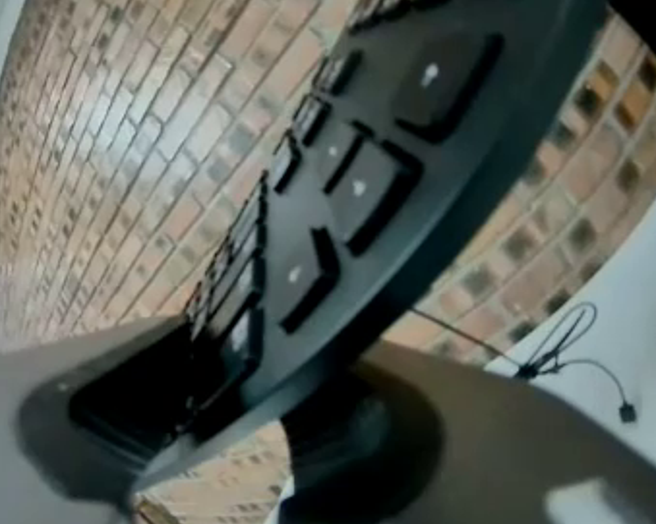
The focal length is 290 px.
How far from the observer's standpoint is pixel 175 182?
499 mm

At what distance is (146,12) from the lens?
14.95 inches

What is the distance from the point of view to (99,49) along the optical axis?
0.427 metres

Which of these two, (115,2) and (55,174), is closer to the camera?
(115,2)

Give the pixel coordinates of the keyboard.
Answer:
(438, 66)

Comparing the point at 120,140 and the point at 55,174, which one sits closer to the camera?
the point at 120,140

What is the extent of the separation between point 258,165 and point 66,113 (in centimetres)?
63.8

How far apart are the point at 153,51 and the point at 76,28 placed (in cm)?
36.8

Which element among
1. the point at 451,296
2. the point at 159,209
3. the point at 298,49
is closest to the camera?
the point at 298,49

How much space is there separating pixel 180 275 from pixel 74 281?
49.5cm

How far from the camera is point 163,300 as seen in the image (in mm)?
607

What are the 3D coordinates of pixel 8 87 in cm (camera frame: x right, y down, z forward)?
(-122.5, -63.4, 55.0)

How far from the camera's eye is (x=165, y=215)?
0.529 meters

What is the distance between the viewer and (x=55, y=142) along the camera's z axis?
557 mm

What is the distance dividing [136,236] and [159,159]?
0.202 meters

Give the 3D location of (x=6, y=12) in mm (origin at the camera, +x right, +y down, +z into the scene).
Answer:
(-1301, -1014, 426)

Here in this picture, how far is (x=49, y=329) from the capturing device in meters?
0.876

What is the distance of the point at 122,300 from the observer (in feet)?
2.142
